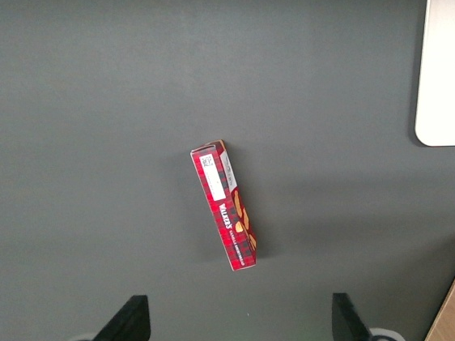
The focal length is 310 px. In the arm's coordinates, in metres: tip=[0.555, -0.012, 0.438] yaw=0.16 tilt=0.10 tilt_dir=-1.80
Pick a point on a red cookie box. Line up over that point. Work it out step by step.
Red cookie box: pixel (225, 204)
Spot straight below the gripper: (261, 163)
Offset right in the picture ~ -0.057 m
Offset up in the picture ~ -0.052 m
Picture right, in the arm's axes = (cos(yaw), sin(yaw)) = (cos(0.16), sin(0.16)) = (0.987, 0.159)
Picture up, in the arm's axes = (-sin(yaw), cos(yaw)) = (-0.159, 0.987)
Move = offset right * picture right + offset up * picture up = -0.057 * (0.987, 0.159) + (-0.052) * (-0.159, 0.987) = (-0.048, -0.060) m
Goal = tip + move = (0.555, -0.012) + (-0.048, -0.060) = (0.507, -0.072) m
Length of the move = sqrt((-0.048)**2 + (-0.060)**2) = 0.077 m
Already lined up (within 0.02 m)? 0.077 >= 0.02, so no
